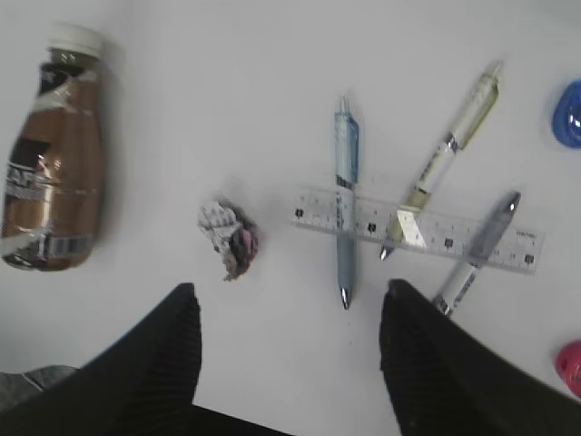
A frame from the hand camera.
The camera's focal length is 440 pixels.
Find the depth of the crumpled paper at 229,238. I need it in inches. 11.8 inches.
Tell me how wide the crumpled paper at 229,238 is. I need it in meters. 0.034 meters.
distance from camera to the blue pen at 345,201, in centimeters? 30.2 centimeters.
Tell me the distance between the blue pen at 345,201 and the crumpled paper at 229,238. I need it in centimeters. 8.3 centimeters.
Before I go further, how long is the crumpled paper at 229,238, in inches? 2.1 inches.
